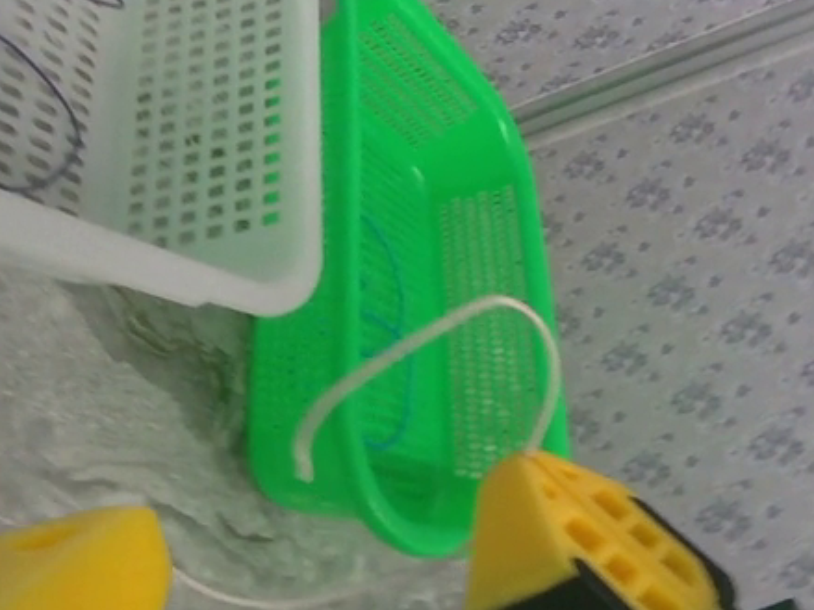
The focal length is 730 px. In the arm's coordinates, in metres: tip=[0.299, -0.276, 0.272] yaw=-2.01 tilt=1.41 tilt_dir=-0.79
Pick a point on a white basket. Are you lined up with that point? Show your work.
White basket: pixel (186, 203)
Where the gripper would land, going straight down: left of the image
Error right in the image ≈ 0.049 m
Error up in the image ≈ 0.212 m
Image right, in the arm's axes = (cos(yaw), sin(yaw)) = (cos(-2.01), sin(-2.01)) = (-0.425, -0.905)
Image up, in the arm's axes = (-sin(yaw), cos(yaw)) = (0.905, -0.425)
Move = error right × image right + error up × image up = 0.049 × (-0.425, -0.905) + 0.212 × (0.905, -0.425) = (0.171, -0.134) m
New position = tip + move = (0.299, -0.276) + (0.171, -0.134) = (0.470, -0.410) m
Distance to move = √(0.171² + (-0.134)²) = 0.217 m
Lined up (within 0.02 m)? 0.217 ≥ 0.02, so no
